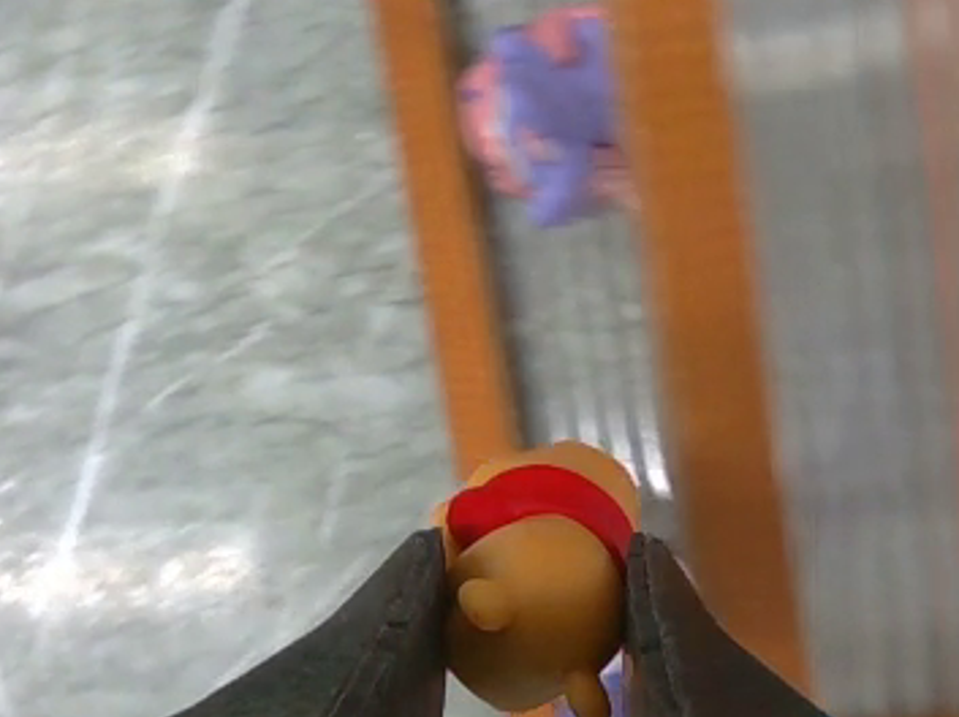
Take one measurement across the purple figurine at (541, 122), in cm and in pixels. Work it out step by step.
Real span ≈ 5.7 cm
Edges: (527, 24), (556, 223)
Span in pixels = √((556 - 527)² + (223 - 24)²) = 201 px
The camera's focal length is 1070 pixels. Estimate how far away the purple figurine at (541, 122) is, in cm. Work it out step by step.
Depth = focal length · real span / span in pixels = 1070 · 5.7 / 201 = 30.3 cm
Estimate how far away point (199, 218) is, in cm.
32.8
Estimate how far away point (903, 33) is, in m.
0.345
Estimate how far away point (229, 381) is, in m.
0.337
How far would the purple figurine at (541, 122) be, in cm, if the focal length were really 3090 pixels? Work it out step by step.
Depth = focal length · real span / span in pixels = 3090 · 5.7 / 201 = 87.6 cm
